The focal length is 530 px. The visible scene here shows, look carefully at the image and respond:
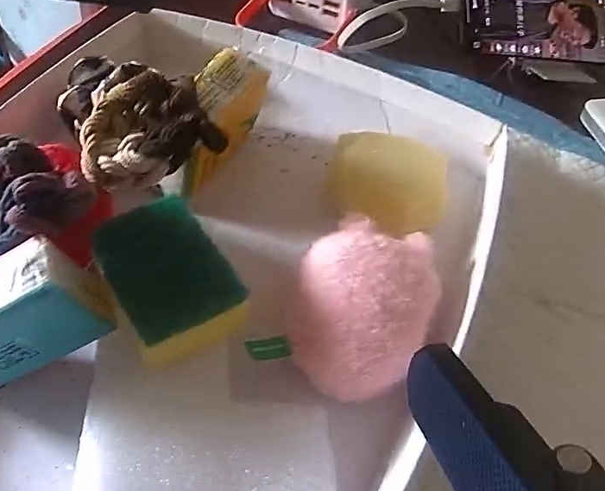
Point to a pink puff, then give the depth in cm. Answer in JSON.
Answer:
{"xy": [368, 312], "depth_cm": 19.6}

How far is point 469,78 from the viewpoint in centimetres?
37.1

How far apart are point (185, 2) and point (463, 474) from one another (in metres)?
0.422

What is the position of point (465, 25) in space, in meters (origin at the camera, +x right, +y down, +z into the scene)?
(0.128, -0.157, 0.360)

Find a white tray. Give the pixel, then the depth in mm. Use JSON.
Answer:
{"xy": [480, 265], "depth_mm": 221}

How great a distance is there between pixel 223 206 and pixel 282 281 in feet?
0.177

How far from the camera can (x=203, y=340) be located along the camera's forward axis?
0.192 metres

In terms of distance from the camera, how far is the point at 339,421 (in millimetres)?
213

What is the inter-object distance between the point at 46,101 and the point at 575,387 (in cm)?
32.8

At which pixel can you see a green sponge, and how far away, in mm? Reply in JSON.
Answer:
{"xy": [169, 269], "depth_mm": 191}

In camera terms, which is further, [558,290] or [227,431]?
[558,290]

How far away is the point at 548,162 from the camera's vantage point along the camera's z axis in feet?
1.070

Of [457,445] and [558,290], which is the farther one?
[558,290]

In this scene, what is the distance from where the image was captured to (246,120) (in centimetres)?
28.5

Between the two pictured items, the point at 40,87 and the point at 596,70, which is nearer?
the point at 40,87

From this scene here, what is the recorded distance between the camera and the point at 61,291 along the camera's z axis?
0.532ft

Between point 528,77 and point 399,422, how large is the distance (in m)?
0.296

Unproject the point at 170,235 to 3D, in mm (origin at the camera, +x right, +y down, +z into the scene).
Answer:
(-50, -4, 200)

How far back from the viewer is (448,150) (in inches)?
11.89

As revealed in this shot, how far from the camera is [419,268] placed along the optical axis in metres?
0.216
